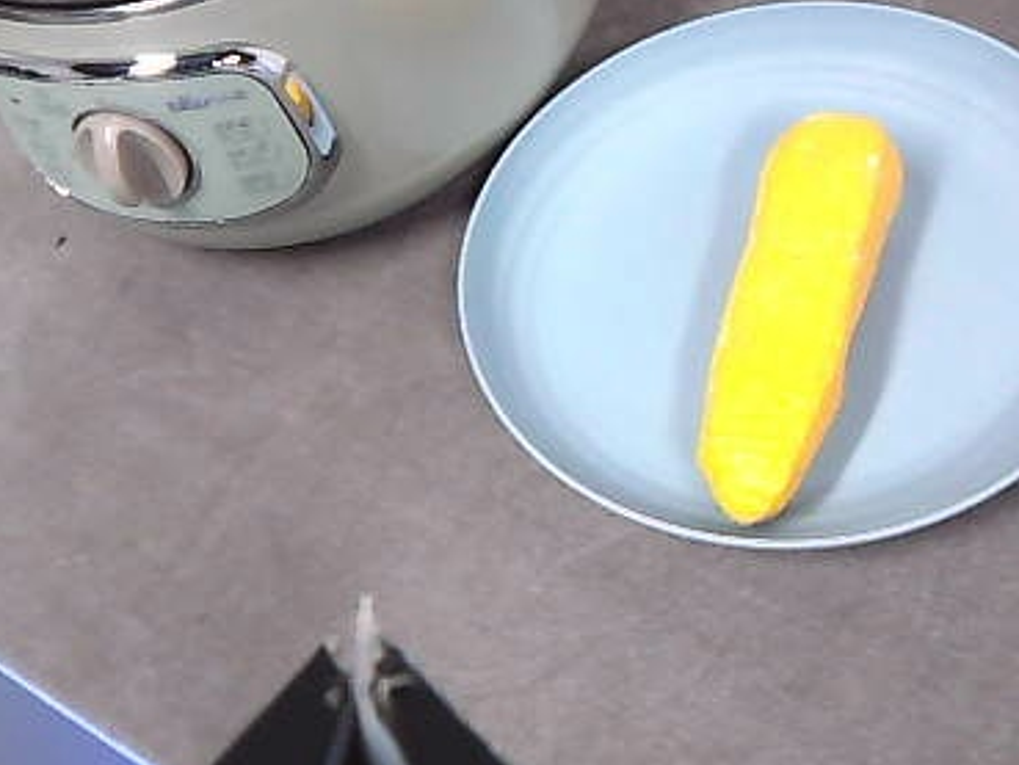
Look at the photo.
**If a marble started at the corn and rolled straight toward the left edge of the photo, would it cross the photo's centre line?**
yes

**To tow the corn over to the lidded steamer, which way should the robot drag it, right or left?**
left

